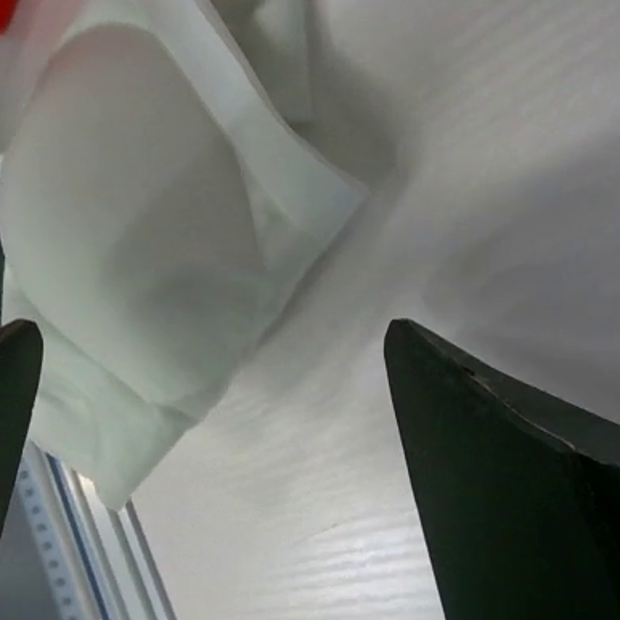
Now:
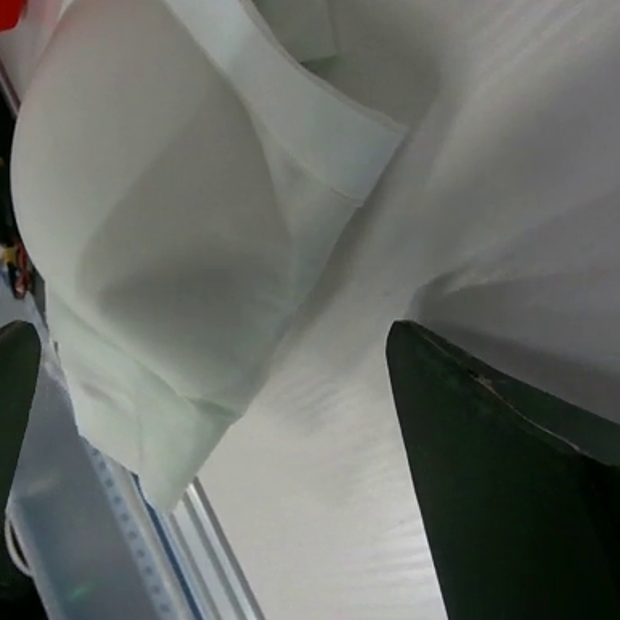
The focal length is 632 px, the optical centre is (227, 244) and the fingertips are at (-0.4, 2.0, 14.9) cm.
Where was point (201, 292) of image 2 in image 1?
[183, 310]
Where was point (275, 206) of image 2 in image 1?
[255, 243]
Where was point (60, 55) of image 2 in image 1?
[62, 83]
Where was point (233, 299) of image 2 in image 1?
[210, 319]
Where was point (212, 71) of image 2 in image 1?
[211, 123]
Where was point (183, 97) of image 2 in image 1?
[184, 141]
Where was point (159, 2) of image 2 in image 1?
[165, 54]
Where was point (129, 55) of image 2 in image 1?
[136, 98]
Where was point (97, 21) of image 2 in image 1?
[103, 59]
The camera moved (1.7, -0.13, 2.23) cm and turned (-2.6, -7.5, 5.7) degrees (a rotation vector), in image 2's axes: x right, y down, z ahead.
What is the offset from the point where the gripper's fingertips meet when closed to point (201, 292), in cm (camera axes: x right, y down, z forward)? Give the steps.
Same point in image 1: (183, 310)
Lens distortion: small
Without the rotation = (183, 310) rotated by (2.6, 7.5, -5.7) degrees = (271, 281)
Disparity in x = 271 − 201 = 70 px
Pixels from centre = 271 − 227 = 44 px
Depth = (focal length × move right − pixels from centre × move ahead) ÷ disparity = (632 × 1.7 − 44 × 2.23) ÷ 70 = (1074.4 − 98.12) ÷ 70 = 976.28 ÷ 70 = 13.9 cm
Right of the camera = (x − centre x) × depth ÷ focal length = (201 − 227) × 13.9 ÷ 632 = -0.6 cm
Down from the camera = (y − centre y) × depth ÷ focal length = (292 − 244) × 13.9 ÷ 632 = 1.1 cm
From the fingertips = (right, down, depth) − fingertips = (-0.6, 1.1, 13.9) − (-0.4, 2.0, 14.9) = (-0.2, -0.9, -1.0) cm
If I closed now, would that point be between the fingertips? maybe
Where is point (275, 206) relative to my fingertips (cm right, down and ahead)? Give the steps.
Same point in image 1: (255, 243)
Lens distortion: small
Without the rotation = (255, 243) rotated by (2.6, 7.5, -5.7) degrees = (337, 207)
Disparity in x = 337 − 275 = 62 px
Pixels from centre = 337 − 227 = 110 px
Depth = (focal length × move right − pixels from centre × move ahead) ÷ disparity = (632 × 1.7 − 110 × 2.23) ÷ 62 = (1074.4 − 245.3) ÷ 62 = 829.1 ÷ 62 = 13.4 cm
Right of the camera = (x − centre x) × depth ÷ focal length = (275 − 227) × 13.4 ÷ 632 = 1.0 cm
Down from the camera = (y − centre y) × depth ÷ focal length = (206 − 244) × 13.4 ÷ 632 = -0.8 cm
From the fingertips = (right, down, depth) − fingertips = (1.0, -0.8, 13.4) − (-0.4, 2.0, 14.9) = (1.4, -2.8, -1.5) cm
If I closed now, would that point be between the fingertips? no
